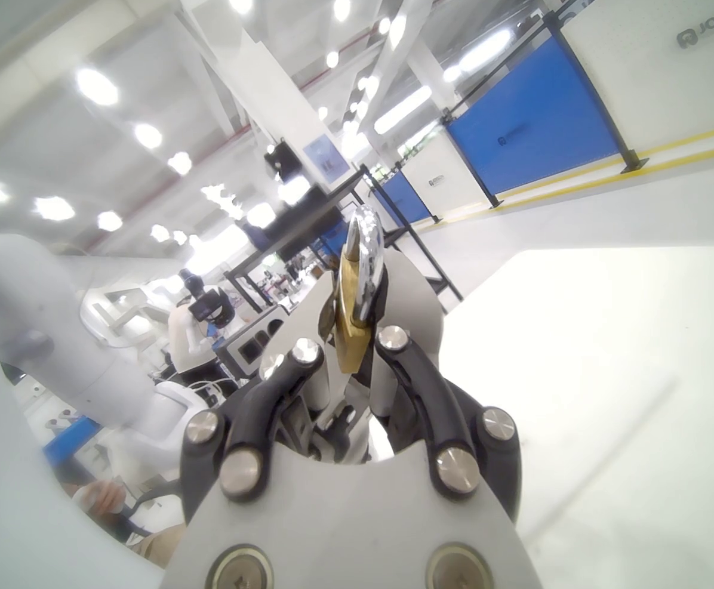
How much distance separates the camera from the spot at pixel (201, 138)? 444 centimetres
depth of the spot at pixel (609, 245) 148 centimetres
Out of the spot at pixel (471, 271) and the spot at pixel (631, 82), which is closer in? the spot at pixel (631, 82)
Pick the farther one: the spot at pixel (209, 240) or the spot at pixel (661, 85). the spot at pixel (209, 240)
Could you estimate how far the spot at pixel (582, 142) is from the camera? 205 centimetres
